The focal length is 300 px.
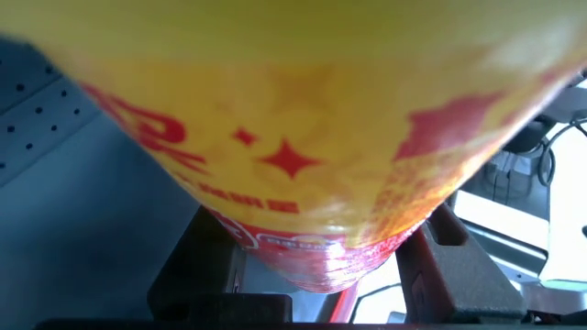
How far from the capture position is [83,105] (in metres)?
0.286

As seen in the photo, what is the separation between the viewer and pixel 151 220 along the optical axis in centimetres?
25.0

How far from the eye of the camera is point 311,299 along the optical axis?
0.756ft

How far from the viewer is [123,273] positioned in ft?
0.736

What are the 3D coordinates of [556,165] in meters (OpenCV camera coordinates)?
(0.423, -0.006, 0.477)

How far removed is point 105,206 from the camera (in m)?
0.249

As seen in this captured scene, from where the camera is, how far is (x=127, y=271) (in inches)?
8.89

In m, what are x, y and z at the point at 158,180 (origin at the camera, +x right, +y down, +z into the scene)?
(-0.121, 0.010, 0.268)

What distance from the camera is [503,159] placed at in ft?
1.717

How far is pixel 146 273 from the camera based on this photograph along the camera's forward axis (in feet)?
0.749

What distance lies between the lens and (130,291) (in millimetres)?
220
